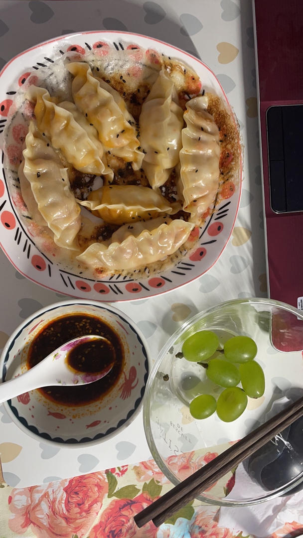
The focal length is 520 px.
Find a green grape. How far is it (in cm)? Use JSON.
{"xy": [252, 378], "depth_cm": 36.2}
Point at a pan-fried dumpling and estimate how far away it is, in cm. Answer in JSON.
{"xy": [51, 189], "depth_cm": 35.7}
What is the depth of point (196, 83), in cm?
36.7
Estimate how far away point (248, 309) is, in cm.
37.9
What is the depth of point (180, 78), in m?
0.37
